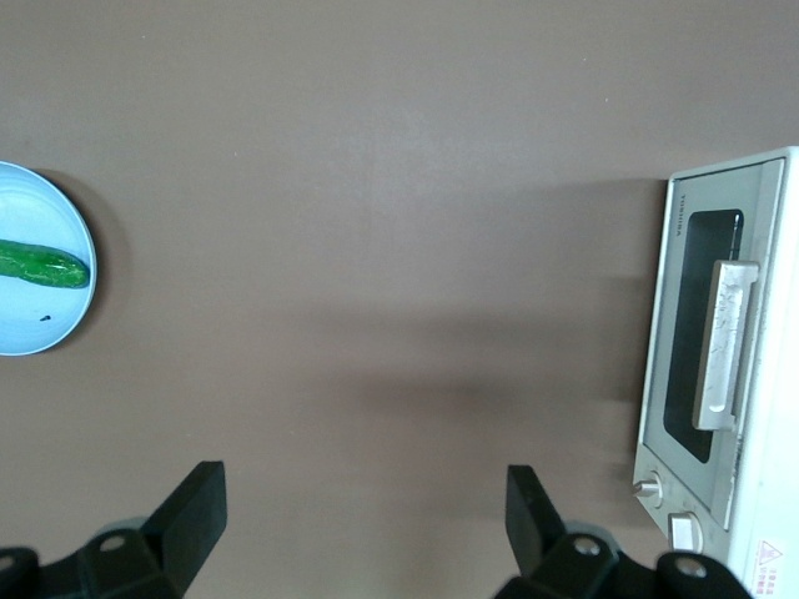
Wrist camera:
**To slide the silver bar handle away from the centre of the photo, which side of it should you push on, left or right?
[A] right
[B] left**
[B] left

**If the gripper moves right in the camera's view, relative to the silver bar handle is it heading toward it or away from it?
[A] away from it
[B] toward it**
[B] toward it

